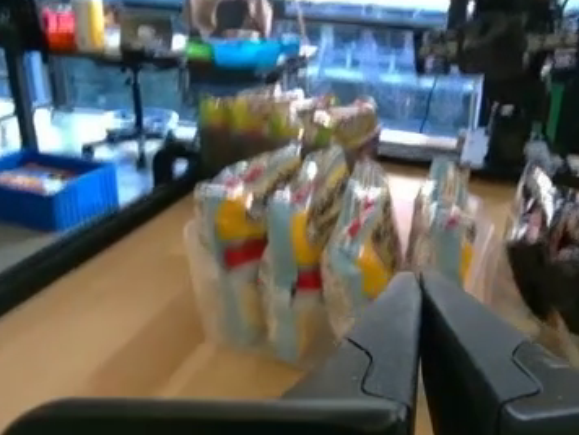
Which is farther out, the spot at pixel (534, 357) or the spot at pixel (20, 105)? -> The spot at pixel (20, 105)
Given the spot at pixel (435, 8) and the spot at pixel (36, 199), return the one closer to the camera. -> The spot at pixel (36, 199)
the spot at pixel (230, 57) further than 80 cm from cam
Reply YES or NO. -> YES
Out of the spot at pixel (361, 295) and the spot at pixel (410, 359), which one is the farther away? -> The spot at pixel (361, 295)
